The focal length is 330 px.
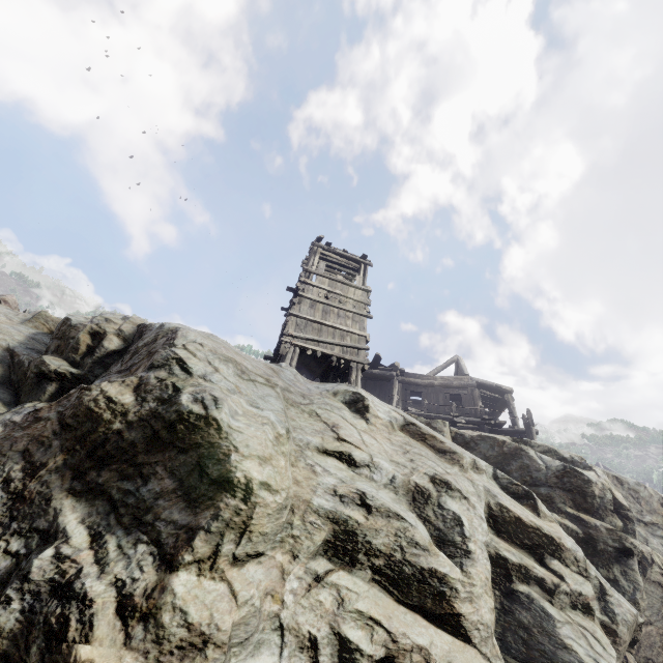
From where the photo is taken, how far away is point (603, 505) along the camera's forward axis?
7.21 metres

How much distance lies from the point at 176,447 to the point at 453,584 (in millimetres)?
3267

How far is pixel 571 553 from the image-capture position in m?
5.14

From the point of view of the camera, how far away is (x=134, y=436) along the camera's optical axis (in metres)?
3.00

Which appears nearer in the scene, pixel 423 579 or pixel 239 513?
pixel 239 513

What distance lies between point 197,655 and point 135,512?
1105mm

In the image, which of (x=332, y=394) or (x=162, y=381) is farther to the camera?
(x=332, y=394)

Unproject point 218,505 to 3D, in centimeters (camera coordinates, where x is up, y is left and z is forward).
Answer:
(-131, 86, 251)

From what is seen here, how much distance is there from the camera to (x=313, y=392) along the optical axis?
568cm

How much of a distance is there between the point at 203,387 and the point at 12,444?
6.26 ft

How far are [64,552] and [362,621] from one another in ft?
8.24

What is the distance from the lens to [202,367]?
3.55 meters

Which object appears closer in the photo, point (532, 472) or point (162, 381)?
point (162, 381)

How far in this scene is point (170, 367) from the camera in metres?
3.42

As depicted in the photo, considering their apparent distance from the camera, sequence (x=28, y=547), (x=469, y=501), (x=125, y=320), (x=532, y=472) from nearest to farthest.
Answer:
1. (x=28, y=547)
2. (x=469, y=501)
3. (x=125, y=320)
4. (x=532, y=472)

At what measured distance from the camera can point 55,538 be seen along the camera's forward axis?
8.56 feet

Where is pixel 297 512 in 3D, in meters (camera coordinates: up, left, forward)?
(-1.81, 0.34, 3.33)

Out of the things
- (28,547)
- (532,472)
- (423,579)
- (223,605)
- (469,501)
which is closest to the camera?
(223,605)

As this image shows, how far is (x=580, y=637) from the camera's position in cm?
431

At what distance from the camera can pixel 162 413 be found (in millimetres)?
3014

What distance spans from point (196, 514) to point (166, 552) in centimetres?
30

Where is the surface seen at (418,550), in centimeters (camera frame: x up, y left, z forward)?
(-239, -94, 362)

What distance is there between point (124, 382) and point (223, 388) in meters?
0.98
